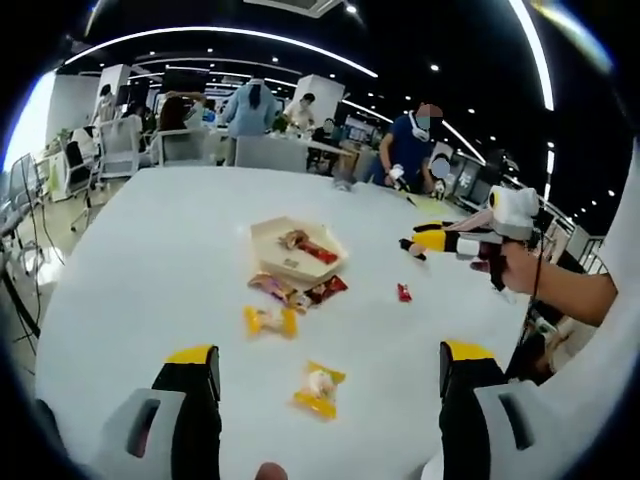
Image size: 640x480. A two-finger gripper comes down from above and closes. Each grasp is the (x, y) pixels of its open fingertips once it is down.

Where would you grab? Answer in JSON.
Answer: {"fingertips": [[268, 308], [271, 338]]}

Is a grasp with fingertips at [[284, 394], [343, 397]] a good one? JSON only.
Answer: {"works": true}

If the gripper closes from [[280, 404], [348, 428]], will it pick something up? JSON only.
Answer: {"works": false, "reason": "slips"}

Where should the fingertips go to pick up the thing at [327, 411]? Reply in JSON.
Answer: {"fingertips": [[284, 392], [342, 385]]}

